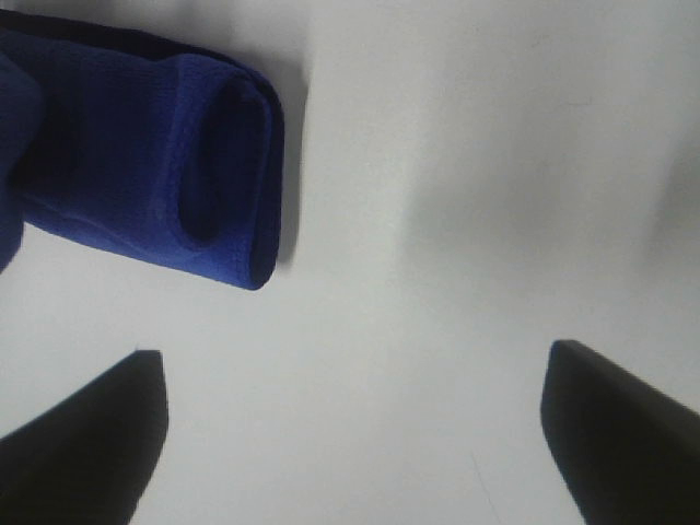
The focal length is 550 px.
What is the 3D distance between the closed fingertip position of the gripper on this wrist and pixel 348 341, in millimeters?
94

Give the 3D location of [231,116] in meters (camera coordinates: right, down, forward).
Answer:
(-0.040, -0.043, 0.184)

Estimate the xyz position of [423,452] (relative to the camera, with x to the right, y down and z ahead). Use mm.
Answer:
(29, 81, 214)

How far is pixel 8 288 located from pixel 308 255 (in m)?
0.171

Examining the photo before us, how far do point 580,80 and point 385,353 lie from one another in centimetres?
11.5

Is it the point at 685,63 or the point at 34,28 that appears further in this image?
the point at 34,28

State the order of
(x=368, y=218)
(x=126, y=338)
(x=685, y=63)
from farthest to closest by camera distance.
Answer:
(x=126, y=338) > (x=368, y=218) > (x=685, y=63)

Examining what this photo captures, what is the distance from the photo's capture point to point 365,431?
0.725 ft

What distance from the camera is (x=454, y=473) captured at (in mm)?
212

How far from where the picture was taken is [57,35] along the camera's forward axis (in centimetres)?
20.8

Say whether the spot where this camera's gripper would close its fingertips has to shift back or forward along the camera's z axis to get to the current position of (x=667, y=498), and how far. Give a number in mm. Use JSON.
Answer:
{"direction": "back", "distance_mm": 42}

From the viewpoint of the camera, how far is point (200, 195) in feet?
0.614

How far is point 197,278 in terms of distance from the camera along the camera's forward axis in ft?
0.767

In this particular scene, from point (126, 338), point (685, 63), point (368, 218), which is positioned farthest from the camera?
point (126, 338)

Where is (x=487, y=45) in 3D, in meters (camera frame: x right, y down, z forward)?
(0.042, -0.061, 0.171)

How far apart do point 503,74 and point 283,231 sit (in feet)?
0.318

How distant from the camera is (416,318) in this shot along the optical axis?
0.201 m

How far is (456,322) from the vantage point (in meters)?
0.196

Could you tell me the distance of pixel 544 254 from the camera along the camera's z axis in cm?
17.9

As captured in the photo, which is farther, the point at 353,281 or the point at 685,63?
the point at 353,281

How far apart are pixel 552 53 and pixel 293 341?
14.1 centimetres

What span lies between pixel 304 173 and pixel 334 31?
0.050 meters

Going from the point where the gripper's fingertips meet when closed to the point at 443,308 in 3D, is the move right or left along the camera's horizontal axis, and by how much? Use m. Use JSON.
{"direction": "right", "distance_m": 0.033}

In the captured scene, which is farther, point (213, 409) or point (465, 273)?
point (213, 409)

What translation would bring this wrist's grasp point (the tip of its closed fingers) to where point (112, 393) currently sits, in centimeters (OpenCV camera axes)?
(-4.2, -0.5, -2.5)

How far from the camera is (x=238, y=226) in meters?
0.192

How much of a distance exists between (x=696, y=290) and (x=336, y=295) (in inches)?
4.63
